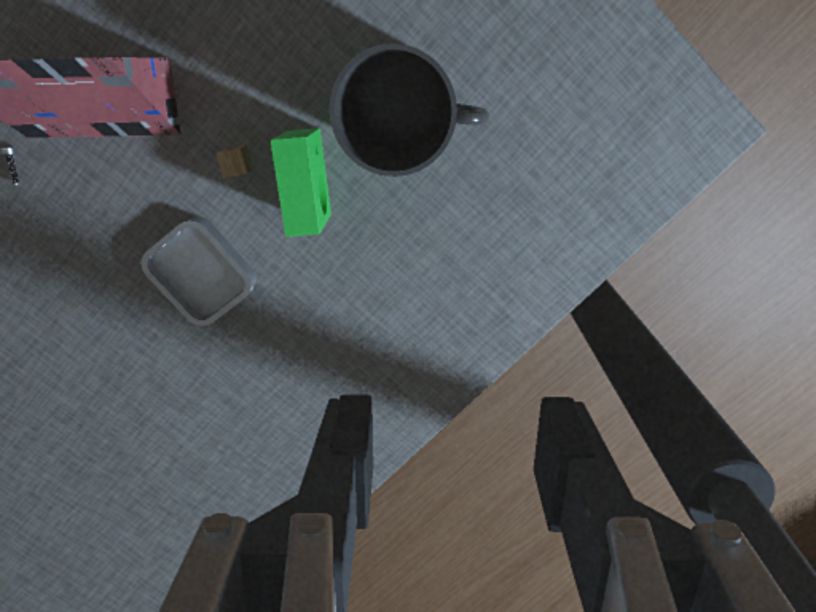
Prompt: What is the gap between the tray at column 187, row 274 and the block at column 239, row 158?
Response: 47 mm

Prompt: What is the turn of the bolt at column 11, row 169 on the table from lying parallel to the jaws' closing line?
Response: 88 deg

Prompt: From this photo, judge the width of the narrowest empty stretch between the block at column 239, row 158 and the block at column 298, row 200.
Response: 35 mm

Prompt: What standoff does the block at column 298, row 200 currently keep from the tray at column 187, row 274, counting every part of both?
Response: 67 mm

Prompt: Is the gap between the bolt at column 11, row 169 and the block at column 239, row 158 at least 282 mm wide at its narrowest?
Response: No

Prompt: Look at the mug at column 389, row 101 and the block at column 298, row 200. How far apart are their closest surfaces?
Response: 28 mm

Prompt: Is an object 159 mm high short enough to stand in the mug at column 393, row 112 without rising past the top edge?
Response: No

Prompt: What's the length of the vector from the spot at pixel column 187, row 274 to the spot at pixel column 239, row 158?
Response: 126 mm

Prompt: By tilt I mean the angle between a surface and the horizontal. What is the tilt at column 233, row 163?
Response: 1 deg

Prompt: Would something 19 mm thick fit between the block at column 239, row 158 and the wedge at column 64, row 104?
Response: Yes

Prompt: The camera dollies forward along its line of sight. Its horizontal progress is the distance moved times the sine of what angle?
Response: 21 deg

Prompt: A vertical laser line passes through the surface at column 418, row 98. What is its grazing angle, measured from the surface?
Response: 90 deg

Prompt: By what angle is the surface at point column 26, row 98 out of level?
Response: 61 deg

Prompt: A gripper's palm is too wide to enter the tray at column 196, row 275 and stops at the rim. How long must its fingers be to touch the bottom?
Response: 13 mm

